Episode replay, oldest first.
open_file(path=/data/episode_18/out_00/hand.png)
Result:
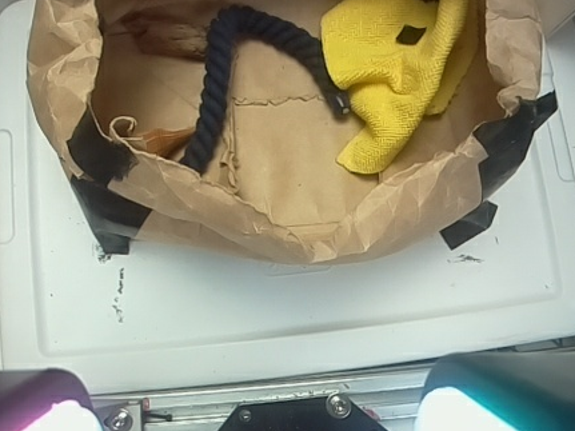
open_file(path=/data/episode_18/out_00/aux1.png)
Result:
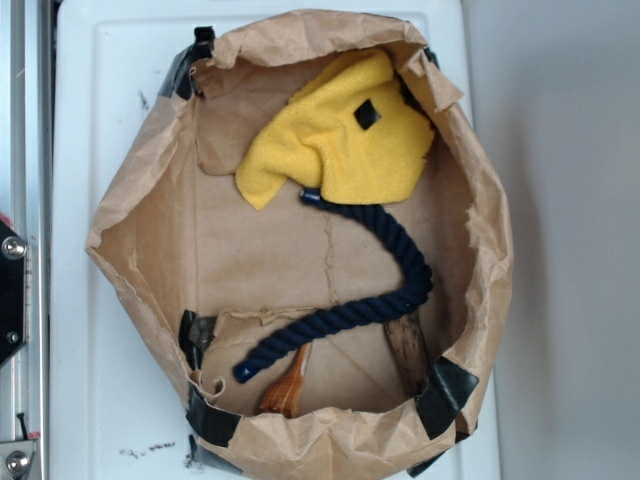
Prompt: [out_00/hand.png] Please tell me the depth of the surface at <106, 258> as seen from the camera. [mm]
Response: 293

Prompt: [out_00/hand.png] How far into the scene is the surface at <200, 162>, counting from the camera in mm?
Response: 310

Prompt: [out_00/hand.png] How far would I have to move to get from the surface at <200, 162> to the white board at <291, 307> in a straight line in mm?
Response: 120

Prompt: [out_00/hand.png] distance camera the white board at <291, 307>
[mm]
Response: 296

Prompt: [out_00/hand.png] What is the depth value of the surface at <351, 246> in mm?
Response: 185

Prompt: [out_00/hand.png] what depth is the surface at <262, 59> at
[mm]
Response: 328

